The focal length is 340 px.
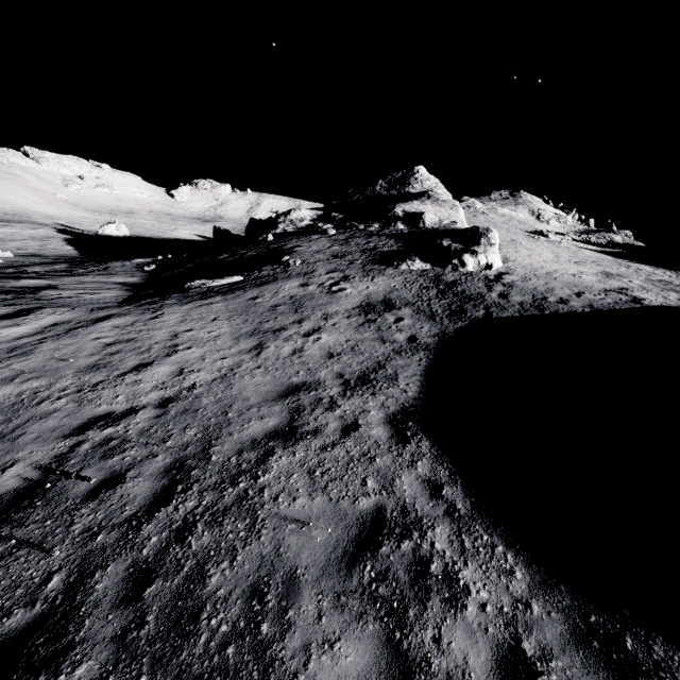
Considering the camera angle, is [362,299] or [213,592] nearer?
[213,592]

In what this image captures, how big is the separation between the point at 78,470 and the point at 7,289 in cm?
1414

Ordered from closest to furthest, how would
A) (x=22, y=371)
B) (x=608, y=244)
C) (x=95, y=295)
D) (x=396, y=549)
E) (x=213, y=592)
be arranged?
(x=213, y=592)
(x=396, y=549)
(x=22, y=371)
(x=95, y=295)
(x=608, y=244)

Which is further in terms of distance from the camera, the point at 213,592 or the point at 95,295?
the point at 95,295

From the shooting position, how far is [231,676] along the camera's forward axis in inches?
127

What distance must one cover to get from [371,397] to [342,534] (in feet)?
12.1

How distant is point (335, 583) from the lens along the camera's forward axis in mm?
3977

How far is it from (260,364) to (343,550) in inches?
229

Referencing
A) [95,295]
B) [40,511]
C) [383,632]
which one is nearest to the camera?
[383,632]

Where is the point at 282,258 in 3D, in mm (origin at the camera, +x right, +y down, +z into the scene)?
(-3856, -5413, 22641)

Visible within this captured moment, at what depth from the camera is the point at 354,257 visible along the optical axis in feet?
77.0

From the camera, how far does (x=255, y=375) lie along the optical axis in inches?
344

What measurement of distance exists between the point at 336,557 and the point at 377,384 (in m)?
4.76

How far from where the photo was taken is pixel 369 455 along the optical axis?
20.0 ft

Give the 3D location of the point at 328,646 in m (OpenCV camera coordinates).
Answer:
(-0.11, 3.07, 3.41)

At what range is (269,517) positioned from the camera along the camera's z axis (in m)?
4.78

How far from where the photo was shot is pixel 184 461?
5.82 meters

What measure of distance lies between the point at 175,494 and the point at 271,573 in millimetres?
2054

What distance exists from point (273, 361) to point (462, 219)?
32.0 meters

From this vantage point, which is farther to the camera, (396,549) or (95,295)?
(95,295)

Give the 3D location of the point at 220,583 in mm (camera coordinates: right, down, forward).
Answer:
(-1404, 2863, 3992)

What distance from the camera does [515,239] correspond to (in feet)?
105

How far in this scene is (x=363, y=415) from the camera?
7.25m
